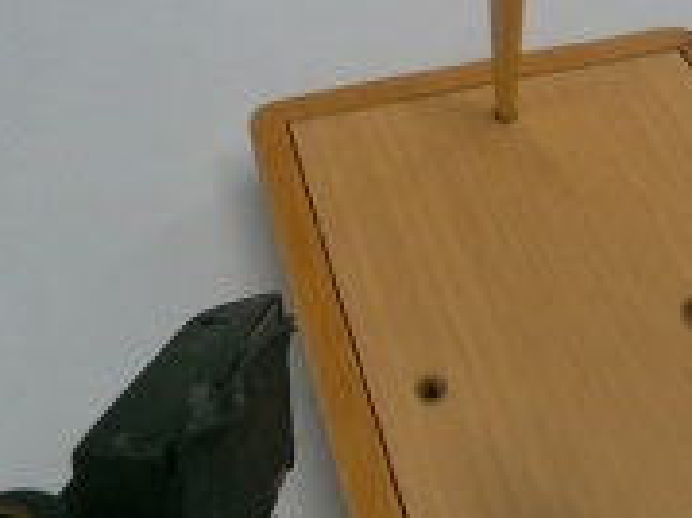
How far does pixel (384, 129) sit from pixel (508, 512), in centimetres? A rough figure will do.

about 9cm

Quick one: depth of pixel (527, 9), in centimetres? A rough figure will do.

about 26cm

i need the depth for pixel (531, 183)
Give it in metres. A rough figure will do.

about 0.18m

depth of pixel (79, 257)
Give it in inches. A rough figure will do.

about 8in

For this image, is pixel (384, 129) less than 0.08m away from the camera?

no

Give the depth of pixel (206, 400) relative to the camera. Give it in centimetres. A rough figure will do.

about 8cm

